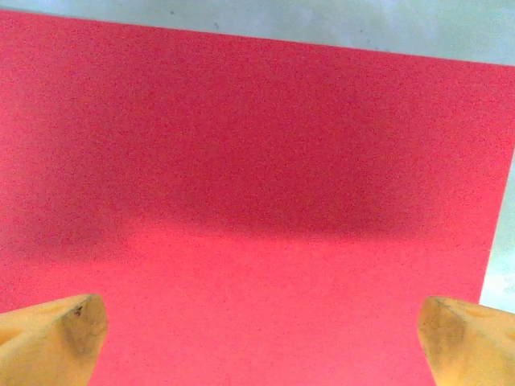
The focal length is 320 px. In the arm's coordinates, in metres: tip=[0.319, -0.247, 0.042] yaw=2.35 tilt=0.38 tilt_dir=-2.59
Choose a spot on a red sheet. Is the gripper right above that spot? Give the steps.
Red sheet: pixel (263, 201)
Where the gripper would land: (255, 261)
Offset right in the image ≈ 0.003 m
Offset up in the image ≈ 0.023 m
Image right, in the arm's axes = (cos(yaw), sin(yaw)) = (cos(2.35), sin(2.35)) = (-0.703, 0.711)
Image up, in the arm's axes = (-sin(yaw), cos(yaw)) = (-0.711, -0.703)
Move = offset right × image right + offset up × image up = 0.003 × (-0.703, 0.711) + 0.023 × (-0.711, -0.703) = (-0.018, -0.014) m
Goal = tip + move = (0.319, -0.247) + (-0.018, -0.014) = (0.301, -0.261) m
Distance to move = √((-0.018)² + (-0.014)²) = 0.023 m
Lined up (within 0.02 m)? 0.023 ≥ 0.02, so no
